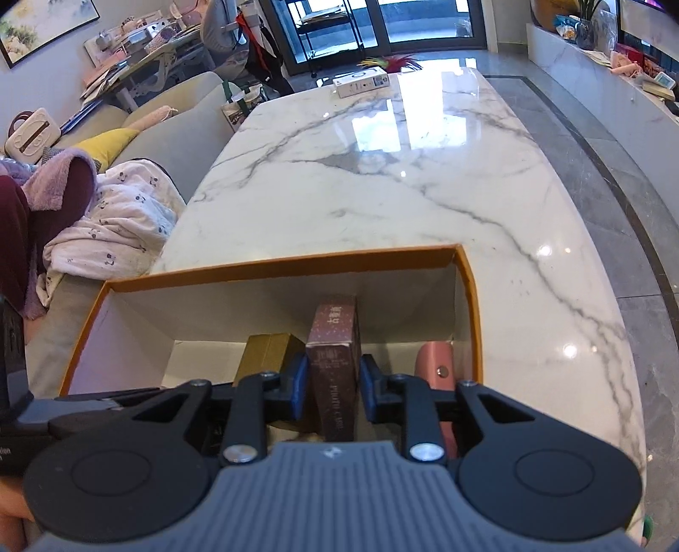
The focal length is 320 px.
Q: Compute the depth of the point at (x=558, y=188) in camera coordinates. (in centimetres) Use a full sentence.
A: The camera is separated from the point at (x=558, y=188) by 30.3 centimetres.
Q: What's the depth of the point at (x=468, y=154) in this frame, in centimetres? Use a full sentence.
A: The estimated depth of the point at (x=468, y=154) from the camera is 37.9 centimetres.
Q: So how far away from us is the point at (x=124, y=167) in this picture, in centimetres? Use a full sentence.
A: The depth of the point at (x=124, y=167) is 78.4 centimetres.
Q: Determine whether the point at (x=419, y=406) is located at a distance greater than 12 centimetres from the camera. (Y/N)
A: N
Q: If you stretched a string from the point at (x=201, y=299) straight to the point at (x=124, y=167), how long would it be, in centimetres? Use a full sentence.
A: A straight line from the point at (x=201, y=299) to the point at (x=124, y=167) would be 86.9 centimetres long.
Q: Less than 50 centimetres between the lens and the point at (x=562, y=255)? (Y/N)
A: Y
